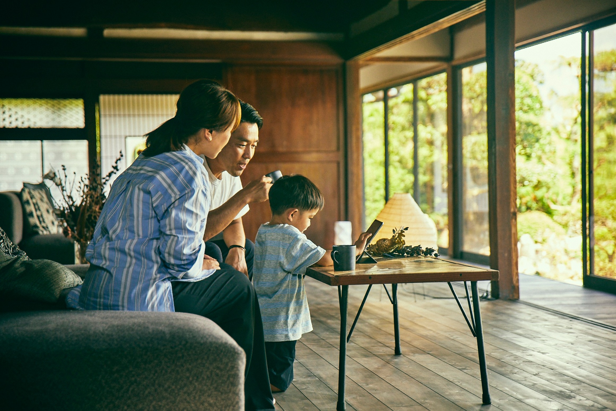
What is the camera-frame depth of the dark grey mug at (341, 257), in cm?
200.2
